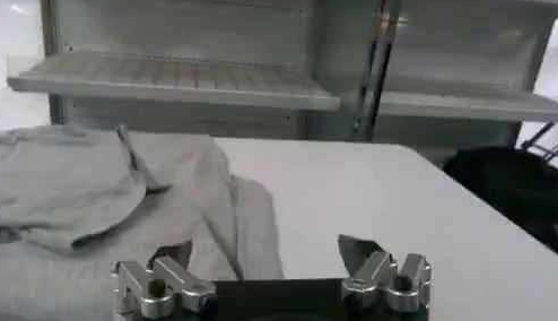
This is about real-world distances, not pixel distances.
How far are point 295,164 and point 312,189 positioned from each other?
0.068 meters

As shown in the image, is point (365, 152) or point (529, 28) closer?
point (365, 152)

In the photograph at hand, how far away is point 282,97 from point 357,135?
0.782 ft

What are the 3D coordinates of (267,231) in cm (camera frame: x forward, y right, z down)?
(34.1, -1.1, 6.4)

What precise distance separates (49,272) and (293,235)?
19.7 centimetres

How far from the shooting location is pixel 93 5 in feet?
4.027

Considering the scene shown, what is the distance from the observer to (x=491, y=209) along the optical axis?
44.1cm

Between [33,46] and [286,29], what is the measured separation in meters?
0.991

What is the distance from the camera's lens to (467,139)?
1.683 m

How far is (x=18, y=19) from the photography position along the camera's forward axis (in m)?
1.379

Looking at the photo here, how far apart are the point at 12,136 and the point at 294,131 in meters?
1.132

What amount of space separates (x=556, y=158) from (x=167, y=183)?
6.664 ft

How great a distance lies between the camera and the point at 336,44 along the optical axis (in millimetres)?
1222

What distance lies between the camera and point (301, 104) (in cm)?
111.7

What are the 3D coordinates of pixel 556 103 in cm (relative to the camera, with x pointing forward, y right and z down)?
(148.0, 105.7, -21.7)

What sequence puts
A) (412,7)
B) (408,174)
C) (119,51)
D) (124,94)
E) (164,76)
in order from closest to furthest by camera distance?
(408,174) < (124,94) < (164,76) < (119,51) < (412,7)

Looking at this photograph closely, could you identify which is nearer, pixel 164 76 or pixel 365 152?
pixel 365 152

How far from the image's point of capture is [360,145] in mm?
592

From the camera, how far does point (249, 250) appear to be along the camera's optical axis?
311 mm

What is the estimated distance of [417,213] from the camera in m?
0.412

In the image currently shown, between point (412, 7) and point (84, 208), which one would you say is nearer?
point (84, 208)

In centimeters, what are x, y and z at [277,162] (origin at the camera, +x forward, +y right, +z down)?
(48.8, -0.3, 0.2)

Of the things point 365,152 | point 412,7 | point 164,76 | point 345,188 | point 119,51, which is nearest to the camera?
point 345,188
